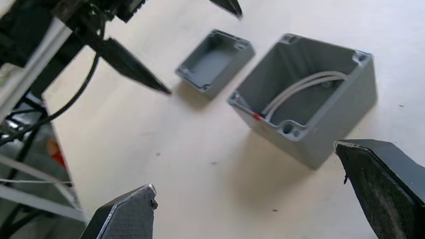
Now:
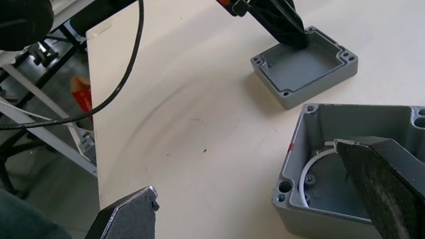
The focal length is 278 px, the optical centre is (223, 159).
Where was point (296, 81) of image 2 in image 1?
[213, 76]
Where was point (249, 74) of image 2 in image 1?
[179, 83]
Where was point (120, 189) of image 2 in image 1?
[100, 207]
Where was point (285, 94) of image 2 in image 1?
[204, 89]
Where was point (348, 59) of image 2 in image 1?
[243, 45]
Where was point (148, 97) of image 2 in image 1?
[105, 130]
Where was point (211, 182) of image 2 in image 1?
[166, 175]
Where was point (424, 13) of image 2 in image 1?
out of view
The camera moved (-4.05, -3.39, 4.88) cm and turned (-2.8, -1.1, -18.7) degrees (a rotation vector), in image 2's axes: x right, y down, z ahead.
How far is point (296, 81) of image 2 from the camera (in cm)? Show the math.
In image 1: (213, 76)
Lens distortion: small
Corrected for the turn = (213, 76) rotated by (2.8, 1.1, 18.7) degrees = (248, 63)
Shift in x = 248 - 296 = -48 px
Pixels from centre = 248 - 223 = 25 px
Depth = (focal length * move right - pixels from centre * move ahead) / shift = (278 * (-4.05) - 25 * 4.88) / (-48) = (-1125.9 - 122) / (-48) = -1247.9 / (-48) = 26.0 cm
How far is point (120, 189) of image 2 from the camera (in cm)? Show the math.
In image 1: (100, 207)
Lens distortion: small
Corrected for the turn = (100, 207) rotated by (2.8, 1.1, 18.7) degrees = (100, 153)
Shift in y = 153 - 189 = -36 px
Pixels from centre = 153 - 159 = -6 px
Depth = (focal length * move down - pixels from centre * move ahead) / shift = (278 * (-3.39) - (-6) * 4.88) / (-36) = (-942.42 - (-29.28)) / (-36) = -913.14 / (-36) = 25.4 cm
